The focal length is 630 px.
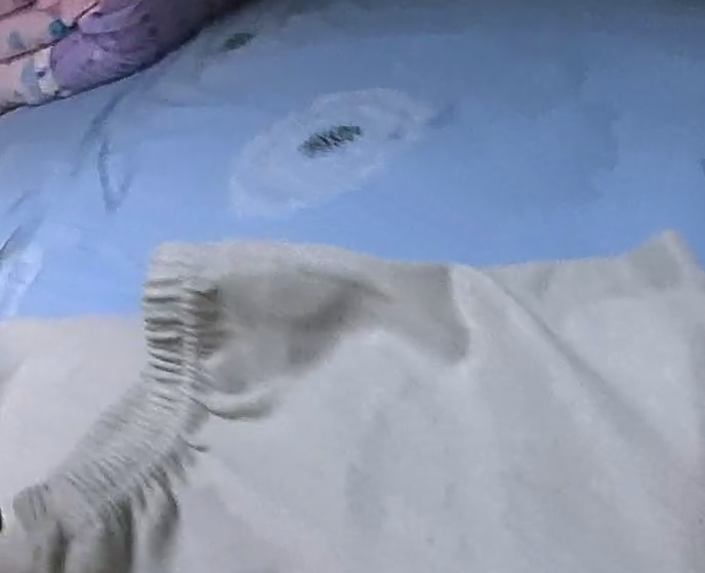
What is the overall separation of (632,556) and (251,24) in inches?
27.27

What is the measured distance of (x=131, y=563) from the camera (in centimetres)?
16.4

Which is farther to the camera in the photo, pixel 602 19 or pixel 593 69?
pixel 602 19

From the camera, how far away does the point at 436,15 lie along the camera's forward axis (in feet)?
1.72

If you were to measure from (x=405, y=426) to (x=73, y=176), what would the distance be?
0.47 meters

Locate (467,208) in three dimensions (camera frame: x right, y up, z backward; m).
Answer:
(0.054, 0.038, -0.302)

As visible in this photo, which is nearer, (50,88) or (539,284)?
(539,284)

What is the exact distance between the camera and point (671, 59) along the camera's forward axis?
36.9cm

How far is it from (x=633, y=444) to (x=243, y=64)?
529 mm

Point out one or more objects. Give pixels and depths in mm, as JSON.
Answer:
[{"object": "blue bed sheet", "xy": [627, 105], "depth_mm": 337}, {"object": "ribbed elastic waistband", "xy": [155, 402], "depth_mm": 201}]

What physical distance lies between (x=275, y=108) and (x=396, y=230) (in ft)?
0.69

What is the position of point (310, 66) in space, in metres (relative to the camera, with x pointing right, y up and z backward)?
(-0.043, 0.185, -0.511)

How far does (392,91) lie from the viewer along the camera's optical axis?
42.5cm

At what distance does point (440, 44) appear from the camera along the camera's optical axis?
470mm

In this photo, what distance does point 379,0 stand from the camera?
607mm

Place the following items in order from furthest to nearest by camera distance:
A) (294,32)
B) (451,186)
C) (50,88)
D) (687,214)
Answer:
(50,88)
(294,32)
(451,186)
(687,214)

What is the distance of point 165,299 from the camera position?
205 mm

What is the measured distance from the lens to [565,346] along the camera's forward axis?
0.17m
